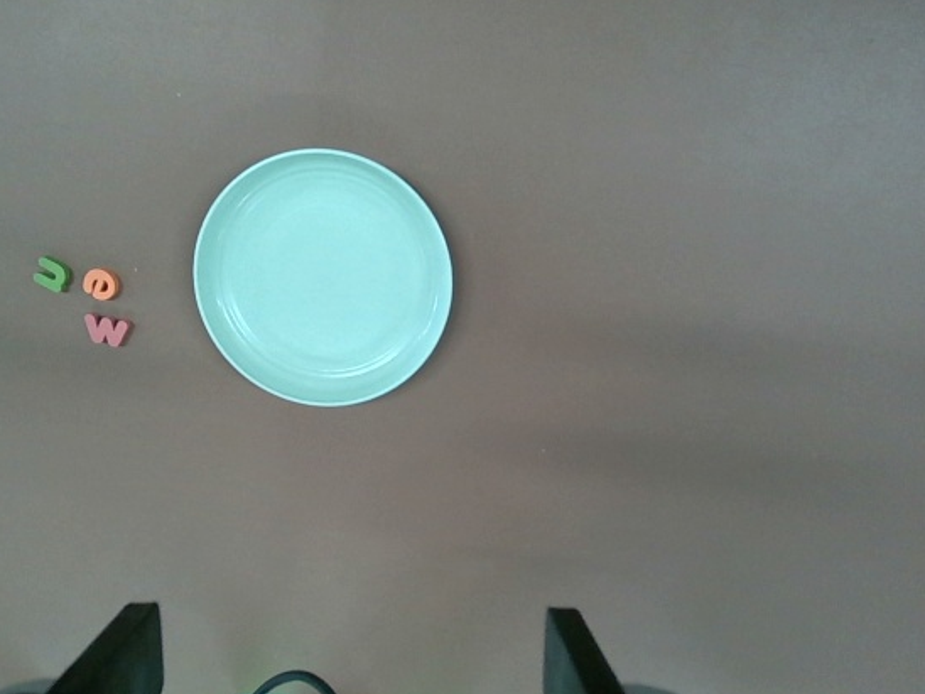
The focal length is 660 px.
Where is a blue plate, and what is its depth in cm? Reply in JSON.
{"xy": [321, 271], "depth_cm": 51.8}
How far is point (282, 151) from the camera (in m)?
0.492
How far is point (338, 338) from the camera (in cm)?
53.7
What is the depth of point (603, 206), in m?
0.495
